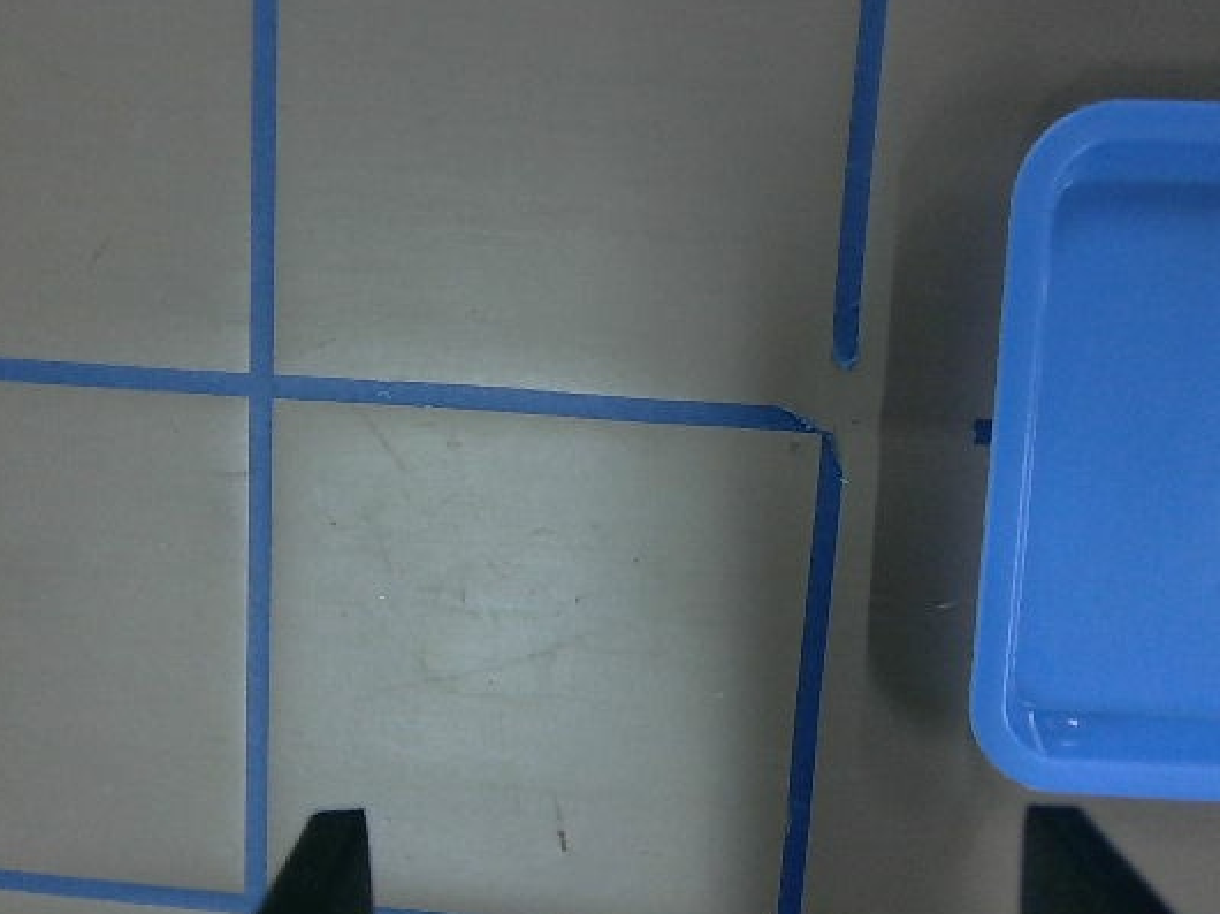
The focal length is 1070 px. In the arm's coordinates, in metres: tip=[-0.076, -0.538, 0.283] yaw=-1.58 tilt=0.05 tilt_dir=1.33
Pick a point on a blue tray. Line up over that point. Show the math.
Blue tray: pixel (1156, 661)
Where the gripper would land: (688, 504)
Error right in the image ≈ 0.194 m
Error up in the image ≈ -0.068 m
Image right, in the arm's axes = (cos(yaw), sin(yaw)) = (cos(-1.58), sin(-1.58)) = (-0.009, -1.000)
Image up, in the arm's axes = (-sin(yaw), cos(yaw)) = (1.000, -0.009)
Move = error right × image right + error up × image up = 0.194 × (-0.009, -1.000) + (-0.068) × (1.000, -0.009) = (-0.070, -0.193) m
Goal = tip + move = (-0.076, -0.538) + (-0.070, -0.193) = (-0.146, -0.731) m
Distance to move = √((-0.070)² + (-0.193)²) = 0.205 m
Lined up before the move (within 0.02 m)? 0.205 ≥ 0.02, so no
